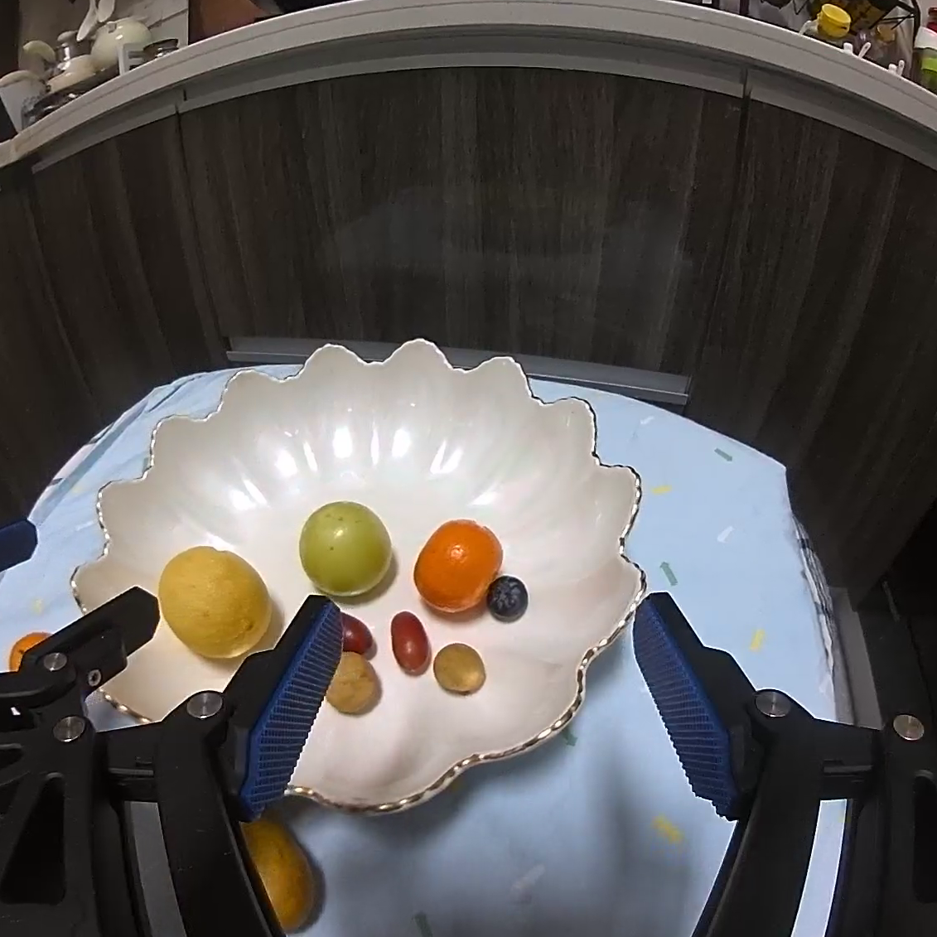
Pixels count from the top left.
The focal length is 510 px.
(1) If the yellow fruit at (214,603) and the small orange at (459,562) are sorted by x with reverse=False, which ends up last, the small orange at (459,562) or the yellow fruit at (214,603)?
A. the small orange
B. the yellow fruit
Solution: A
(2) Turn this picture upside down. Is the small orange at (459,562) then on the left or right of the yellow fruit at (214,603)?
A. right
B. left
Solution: B
